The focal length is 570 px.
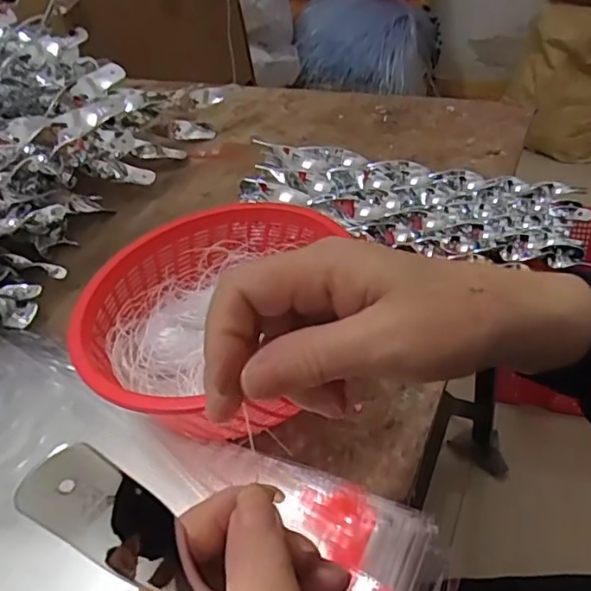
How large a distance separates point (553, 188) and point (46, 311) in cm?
44.3

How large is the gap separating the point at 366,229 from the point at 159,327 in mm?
182

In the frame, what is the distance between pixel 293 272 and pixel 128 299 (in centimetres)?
23.1

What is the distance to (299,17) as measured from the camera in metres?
1.66

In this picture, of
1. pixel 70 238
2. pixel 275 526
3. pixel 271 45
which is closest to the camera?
pixel 275 526

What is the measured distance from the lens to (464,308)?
208 mm

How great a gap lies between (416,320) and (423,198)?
297mm

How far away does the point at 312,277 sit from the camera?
8.54 inches

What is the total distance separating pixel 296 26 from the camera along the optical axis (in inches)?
64.98

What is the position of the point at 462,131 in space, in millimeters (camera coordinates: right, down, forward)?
(188, -184, 611)

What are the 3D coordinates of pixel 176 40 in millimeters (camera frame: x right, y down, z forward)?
(-214, -467, 1037)

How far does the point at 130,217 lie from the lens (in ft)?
1.97

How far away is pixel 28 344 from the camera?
481 millimetres

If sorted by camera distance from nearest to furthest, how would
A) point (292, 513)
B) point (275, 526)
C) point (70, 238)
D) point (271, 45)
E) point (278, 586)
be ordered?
point (278, 586) → point (275, 526) → point (292, 513) → point (70, 238) → point (271, 45)

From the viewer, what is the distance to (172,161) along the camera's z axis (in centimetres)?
65.4

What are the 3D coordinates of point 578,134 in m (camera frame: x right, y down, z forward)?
(0.913, -0.520, 1.714)

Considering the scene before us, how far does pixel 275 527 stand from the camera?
8.19 inches

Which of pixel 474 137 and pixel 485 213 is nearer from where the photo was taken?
pixel 485 213

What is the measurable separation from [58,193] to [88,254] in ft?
0.22

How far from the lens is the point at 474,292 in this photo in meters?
0.21

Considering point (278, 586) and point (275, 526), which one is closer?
point (278, 586)

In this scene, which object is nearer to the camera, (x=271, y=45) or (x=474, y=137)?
(x=474, y=137)

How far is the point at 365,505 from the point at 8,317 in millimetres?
336
